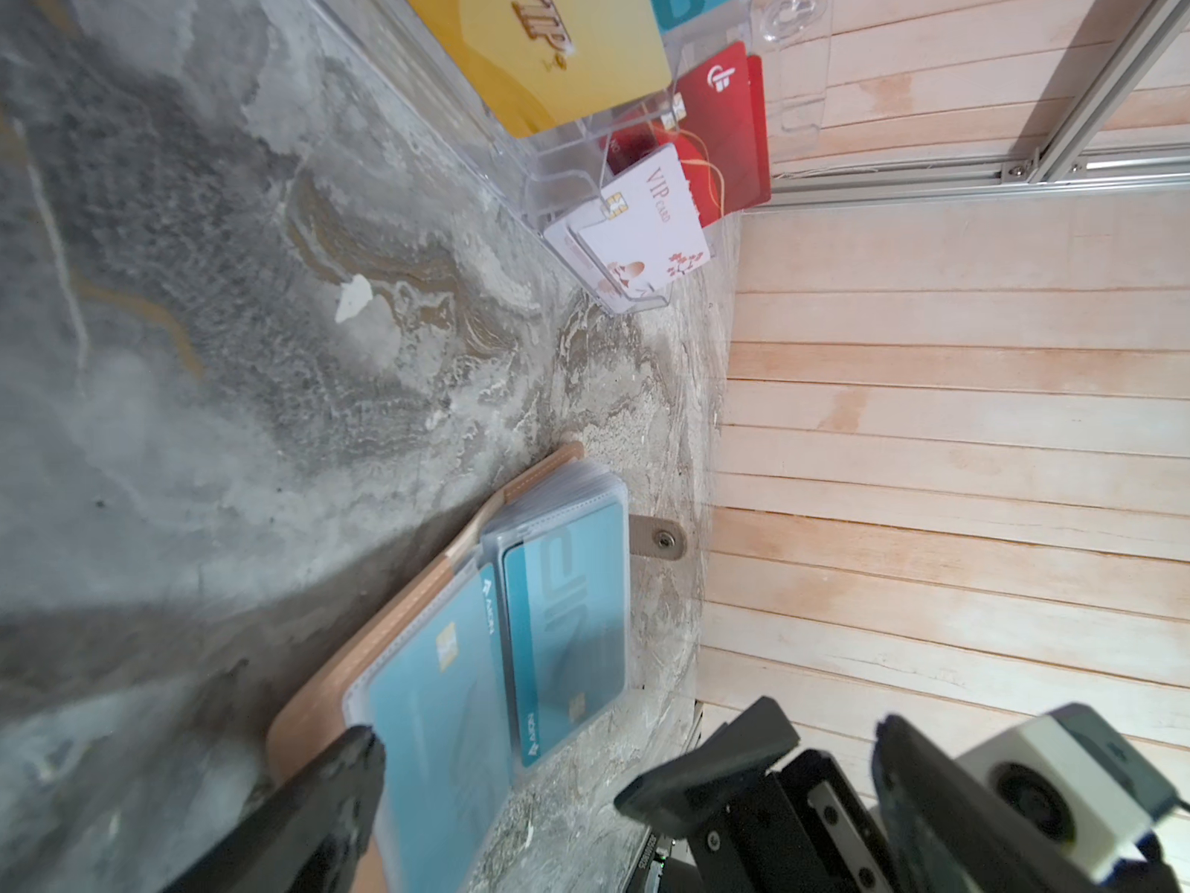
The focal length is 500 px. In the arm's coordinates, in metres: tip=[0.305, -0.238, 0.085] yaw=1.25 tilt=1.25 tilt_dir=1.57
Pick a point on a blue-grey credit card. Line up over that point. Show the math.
Blue-grey credit card: at (566, 571)
Where the gripper would land: (379, 690)
Error right in the picture ≈ 0.076 m
Error up in the picture ≈ -0.001 m
Picture right, in the arm's axes = (cos(yaw), sin(yaw)) = (cos(1.25), sin(1.25)) = (0.315, 0.949)
Picture up, in the arm's axes = (-sin(yaw), cos(yaw)) = (-0.949, 0.315)
Move = error right × picture right + error up × picture up = 0.076 × (0.315, 0.949) + (-0.001) × (-0.949, 0.315) = (0.025, 0.072) m
Goal = tip + move = (0.305, -0.238) + (0.025, 0.072) = (0.330, -0.166) m
Distance to move = √(0.025² + 0.072²) = 0.076 m
Already lined up (within 0.02 m)? 0.076 ≥ 0.02, so no
